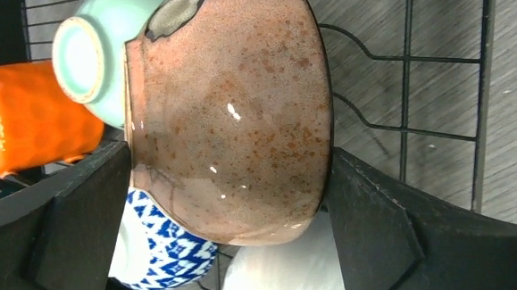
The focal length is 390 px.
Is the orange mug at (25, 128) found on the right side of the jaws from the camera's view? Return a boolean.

false

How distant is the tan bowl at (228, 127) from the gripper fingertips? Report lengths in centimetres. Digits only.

2.3

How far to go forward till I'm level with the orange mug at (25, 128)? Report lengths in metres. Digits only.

0.088

